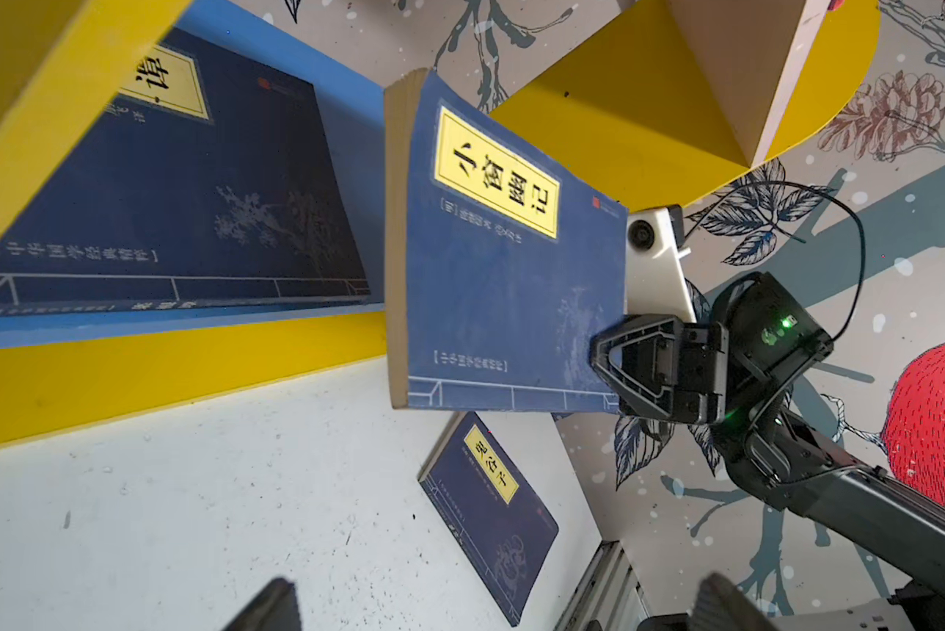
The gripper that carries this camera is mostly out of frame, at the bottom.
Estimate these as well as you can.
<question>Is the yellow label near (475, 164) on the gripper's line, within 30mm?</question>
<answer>No.</answer>
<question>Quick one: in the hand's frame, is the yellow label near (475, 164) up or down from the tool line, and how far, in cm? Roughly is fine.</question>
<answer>up by 4</answer>
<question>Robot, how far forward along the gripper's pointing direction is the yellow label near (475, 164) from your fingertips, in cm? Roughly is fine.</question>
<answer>17</answer>
